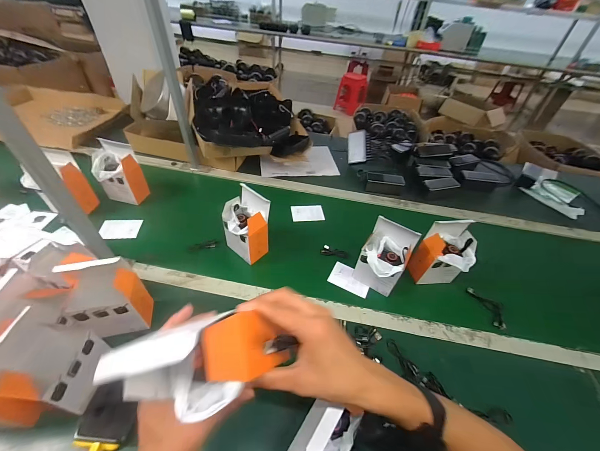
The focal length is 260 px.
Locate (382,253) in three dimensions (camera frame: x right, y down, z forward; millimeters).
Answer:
(190, 64, 592)

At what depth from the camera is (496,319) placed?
589mm

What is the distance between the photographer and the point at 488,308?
61.2 cm

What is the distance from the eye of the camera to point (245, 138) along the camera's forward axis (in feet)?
2.66

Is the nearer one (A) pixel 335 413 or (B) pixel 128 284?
(A) pixel 335 413

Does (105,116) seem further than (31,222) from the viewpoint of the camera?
Yes

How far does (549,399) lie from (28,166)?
1017 millimetres

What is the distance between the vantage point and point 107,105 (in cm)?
126.0

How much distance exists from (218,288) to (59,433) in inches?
12.54

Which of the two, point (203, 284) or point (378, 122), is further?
point (378, 122)

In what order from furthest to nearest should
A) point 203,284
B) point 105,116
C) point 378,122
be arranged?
point 378,122
point 105,116
point 203,284

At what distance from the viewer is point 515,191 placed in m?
1.07

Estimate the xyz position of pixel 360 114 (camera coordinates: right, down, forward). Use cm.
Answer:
(46.2, -85.0, 197.6)

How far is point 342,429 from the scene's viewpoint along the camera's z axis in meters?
0.34

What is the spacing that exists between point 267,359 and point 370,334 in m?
0.33

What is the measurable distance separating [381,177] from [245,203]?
49.0cm

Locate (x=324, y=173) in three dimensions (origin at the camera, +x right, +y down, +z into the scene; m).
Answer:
(0.093, -0.194, 0.965)

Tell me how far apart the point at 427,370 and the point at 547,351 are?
28.1 cm

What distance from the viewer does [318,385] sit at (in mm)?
254

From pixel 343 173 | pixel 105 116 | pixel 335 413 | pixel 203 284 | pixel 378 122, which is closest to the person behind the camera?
pixel 335 413

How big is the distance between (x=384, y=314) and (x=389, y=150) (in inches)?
27.28

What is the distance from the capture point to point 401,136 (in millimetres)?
1818

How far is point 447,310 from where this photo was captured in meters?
0.70
